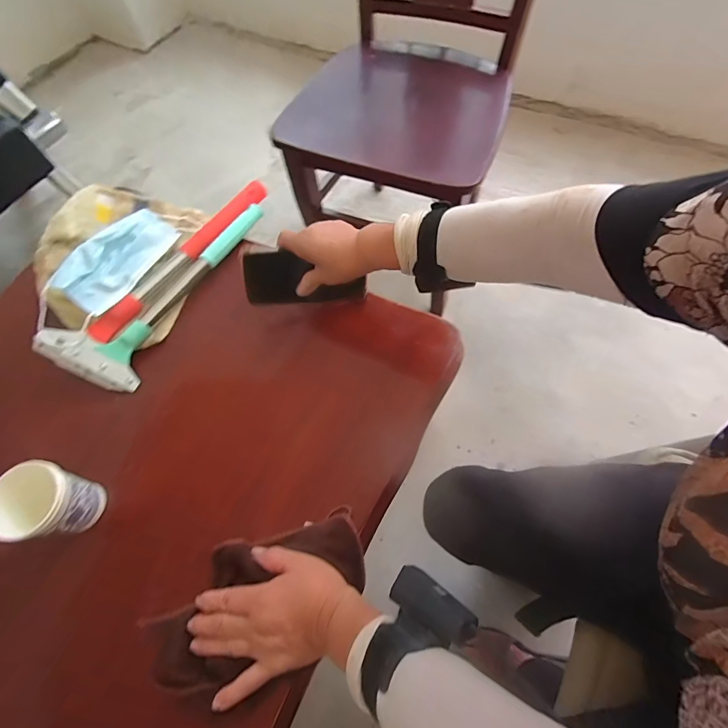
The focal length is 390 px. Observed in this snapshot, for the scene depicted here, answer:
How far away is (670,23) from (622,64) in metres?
0.13

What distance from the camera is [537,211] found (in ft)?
1.06

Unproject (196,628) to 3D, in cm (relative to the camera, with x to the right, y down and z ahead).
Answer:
(-16.5, 26.1, 38.5)

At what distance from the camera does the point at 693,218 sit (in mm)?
223

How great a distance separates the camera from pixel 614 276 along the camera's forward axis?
11.35 inches

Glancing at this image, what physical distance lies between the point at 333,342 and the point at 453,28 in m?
0.80

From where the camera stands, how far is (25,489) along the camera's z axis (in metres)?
0.38

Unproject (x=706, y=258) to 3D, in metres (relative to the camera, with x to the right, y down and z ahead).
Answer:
(0.189, -0.058, 0.215)

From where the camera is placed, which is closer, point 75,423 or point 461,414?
point 75,423

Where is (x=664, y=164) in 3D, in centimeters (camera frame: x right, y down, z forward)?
(103.6, -68.6, 134.3)

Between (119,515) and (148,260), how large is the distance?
34.0 cm

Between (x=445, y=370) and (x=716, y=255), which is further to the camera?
(x=445, y=370)

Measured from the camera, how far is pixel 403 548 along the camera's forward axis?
33.63 inches

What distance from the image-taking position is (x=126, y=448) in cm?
48.7

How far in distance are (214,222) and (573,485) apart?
62.0 cm

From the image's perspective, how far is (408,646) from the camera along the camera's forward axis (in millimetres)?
303

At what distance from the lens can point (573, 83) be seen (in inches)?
51.24

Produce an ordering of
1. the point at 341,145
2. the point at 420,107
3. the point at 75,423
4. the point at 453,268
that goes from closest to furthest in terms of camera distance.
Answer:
the point at 453,268 → the point at 75,423 → the point at 341,145 → the point at 420,107

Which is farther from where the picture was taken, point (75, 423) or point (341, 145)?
point (341, 145)

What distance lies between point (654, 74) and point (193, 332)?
5.137ft

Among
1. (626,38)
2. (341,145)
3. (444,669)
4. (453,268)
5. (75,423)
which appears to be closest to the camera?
(444,669)

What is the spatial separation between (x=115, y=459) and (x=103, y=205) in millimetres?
366

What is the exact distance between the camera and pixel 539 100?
1380 mm
